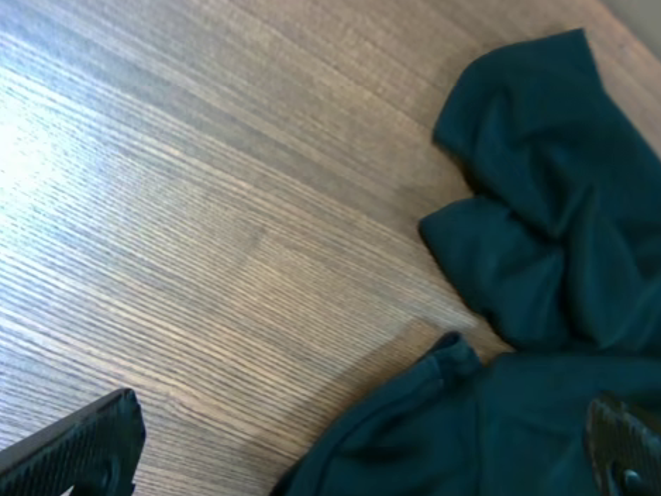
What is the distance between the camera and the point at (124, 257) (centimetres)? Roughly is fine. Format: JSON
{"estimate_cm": 22}
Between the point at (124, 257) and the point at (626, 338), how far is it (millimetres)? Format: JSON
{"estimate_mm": 304}
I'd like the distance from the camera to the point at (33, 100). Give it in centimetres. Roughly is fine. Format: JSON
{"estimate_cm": 22}
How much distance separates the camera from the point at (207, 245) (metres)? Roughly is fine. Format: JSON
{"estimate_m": 0.24}
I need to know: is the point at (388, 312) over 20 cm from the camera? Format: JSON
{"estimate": true}
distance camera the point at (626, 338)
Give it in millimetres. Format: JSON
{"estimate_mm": 286}
